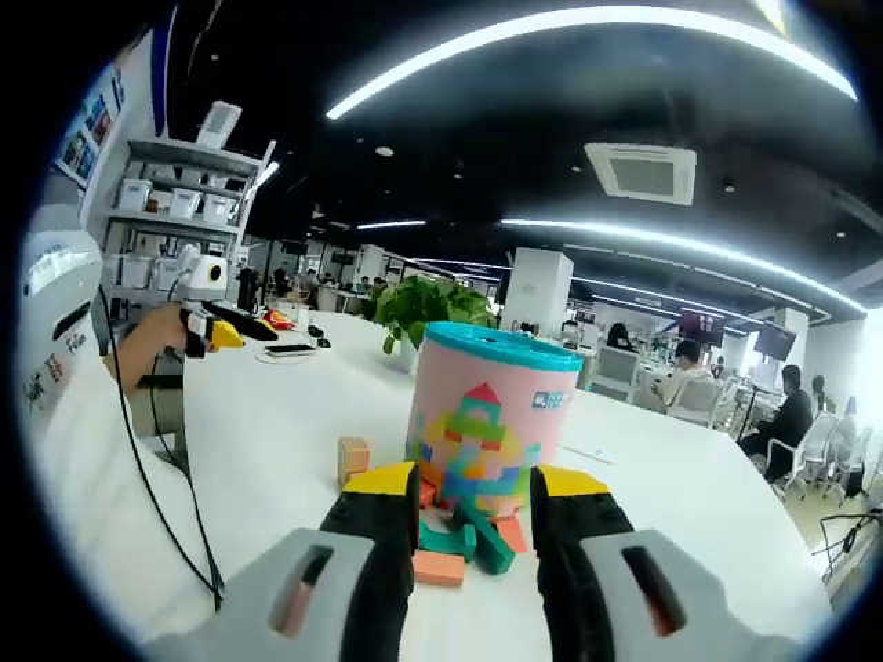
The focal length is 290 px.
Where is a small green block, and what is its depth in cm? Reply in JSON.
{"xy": [494, 555], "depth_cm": 20.6}
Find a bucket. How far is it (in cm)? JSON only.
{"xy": [491, 389], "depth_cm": 27.2}
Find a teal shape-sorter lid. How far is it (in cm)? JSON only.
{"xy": [566, 362], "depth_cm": 28.3}
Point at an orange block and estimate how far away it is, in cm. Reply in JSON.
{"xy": [507, 527], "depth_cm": 24.6}
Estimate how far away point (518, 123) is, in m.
2.097
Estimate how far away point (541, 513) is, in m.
0.082
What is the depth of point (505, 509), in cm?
29.2
